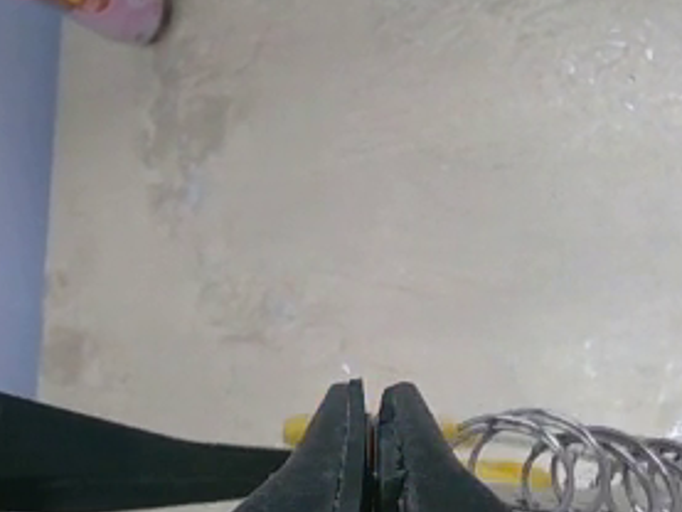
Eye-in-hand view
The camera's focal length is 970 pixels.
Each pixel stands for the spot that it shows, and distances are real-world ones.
The vector from the spot at pixel column 515, row 144 to the spot at pixel column 560, row 148 has a length of 26 millimeters.
The distance between the lens and the spot at pixel column 365, row 215 is 549 millimeters.
The distance between the lens and the spot at pixel column 505, row 97 is 503 millimeters.
In this image, the depth of the spot at pixel column 55, row 40 is roughly 783 millimeters.
Looking through the camera, the spot at pixel column 515, row 144 is about 495 millimeters away.
The spot at pixel column 341, row 461 sits 108 millimeters from the camera.
